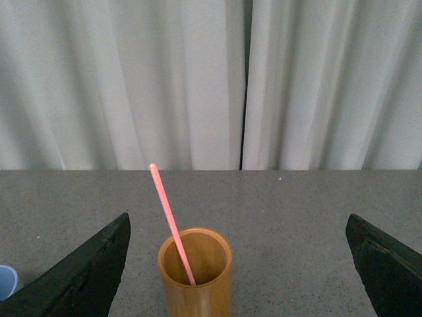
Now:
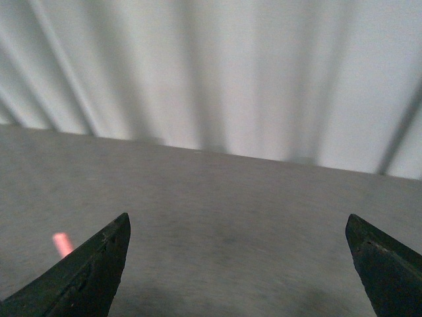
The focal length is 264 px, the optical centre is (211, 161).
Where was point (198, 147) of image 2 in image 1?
[91, 167]
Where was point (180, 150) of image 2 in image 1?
[74, 171]
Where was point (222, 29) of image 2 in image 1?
[99, 63]
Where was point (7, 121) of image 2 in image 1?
out of view
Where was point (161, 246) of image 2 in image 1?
[46, 240]
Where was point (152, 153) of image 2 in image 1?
[45, 175]
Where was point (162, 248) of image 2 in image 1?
[47, 242]
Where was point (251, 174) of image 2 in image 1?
[136, 180]
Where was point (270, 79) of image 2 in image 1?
[139, 100]
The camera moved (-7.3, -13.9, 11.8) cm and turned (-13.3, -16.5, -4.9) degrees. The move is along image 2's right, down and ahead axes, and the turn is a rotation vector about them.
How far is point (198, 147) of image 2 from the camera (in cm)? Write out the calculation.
Match in image 1: (91, 167)
Lens distortion: small
Corrected for the turn = (91, 167) rotated by (13.3, 16.5, 4.9) degrees = (175, 100)
Disparity in y = 100 - 147 = -47 px
Pixels from centre = 100 - 161 = -61 px
Depth = (focal length · move down - pixels from centre · move ahead) / disparity = (264 · (-13.9) - (-61) · 11.8) / (-47) = (-3669.6 - (-719.8)) / (-47) = -2949.8 / (-47) = 62.8 cm
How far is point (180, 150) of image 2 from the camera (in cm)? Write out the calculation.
Match in image 1: (74, 171)
Lens distortion: small
Corrected for the turn = (74, 171) rotated by (13.3, 16.5, 4.9) degrees = (161, 103)
Disparity in y = 103 - 150 = -47 px
Pixels from centre = 103 - 161 = -58 px
Depth = (focal length · move down - pixels from centre · move ahead) / disparity = (264 · (-13.9) - (-58) · 11.8) / (-47) = (-3669.6 - (-684.4)) / (-47) = -2985.2 / (-47) = 63.5 cm
